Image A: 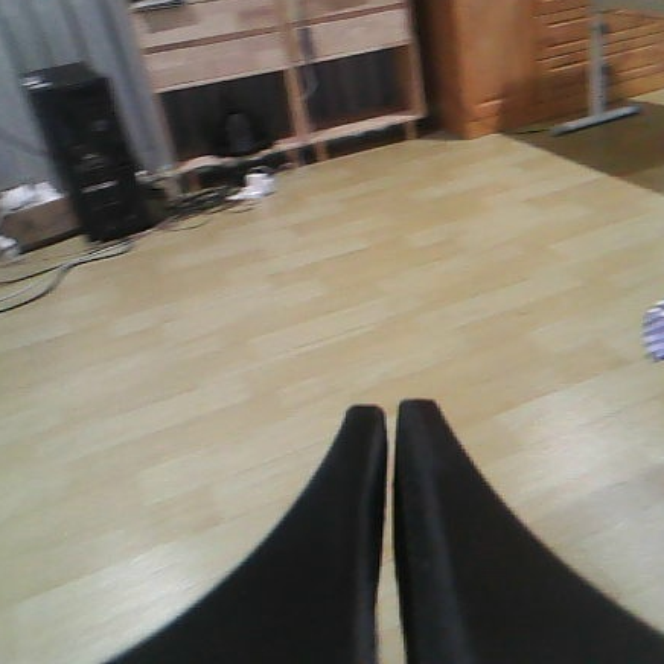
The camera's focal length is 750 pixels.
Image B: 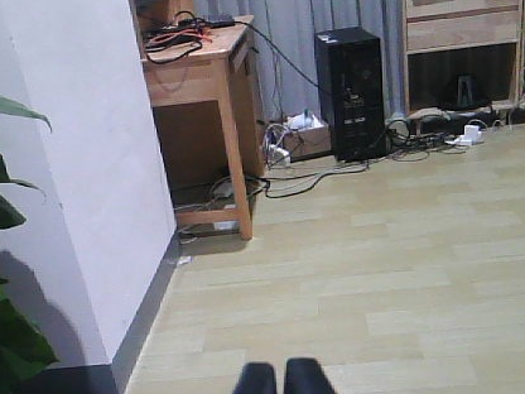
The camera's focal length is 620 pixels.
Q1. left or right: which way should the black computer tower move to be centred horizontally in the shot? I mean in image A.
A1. right

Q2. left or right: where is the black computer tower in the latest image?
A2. right

